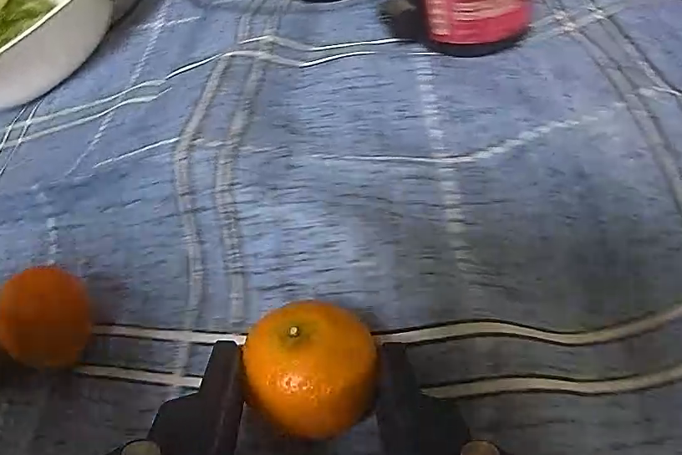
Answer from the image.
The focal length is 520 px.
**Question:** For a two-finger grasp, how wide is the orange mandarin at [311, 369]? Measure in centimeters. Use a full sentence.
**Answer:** The estimated width of the orange mandarin at [311, 369] is 3 cm.

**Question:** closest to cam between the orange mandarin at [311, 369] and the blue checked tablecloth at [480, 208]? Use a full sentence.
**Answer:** Between the orange mandarin at [311, 369] and the blue checked tablecloth at [480, 208], the one that comes first in depth is the orange mandarin.

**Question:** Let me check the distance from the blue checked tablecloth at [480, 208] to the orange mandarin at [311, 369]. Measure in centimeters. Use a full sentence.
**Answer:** The direct distance between the blue checked tablecloth at [480, 208] and the orange mandarin at [311, 369] works out to 8 cm.

